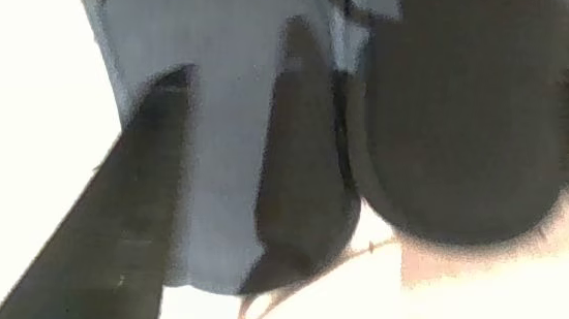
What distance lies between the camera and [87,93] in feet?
1.023

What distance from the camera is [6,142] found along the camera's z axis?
313 millimetres

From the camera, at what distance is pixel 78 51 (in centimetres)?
30.8

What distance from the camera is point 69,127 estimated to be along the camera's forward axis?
313 mm

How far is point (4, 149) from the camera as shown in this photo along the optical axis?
1.028ft

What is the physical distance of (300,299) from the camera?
324 mm

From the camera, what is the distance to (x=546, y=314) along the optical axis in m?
0.325

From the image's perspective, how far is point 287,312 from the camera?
32.4 centimetres
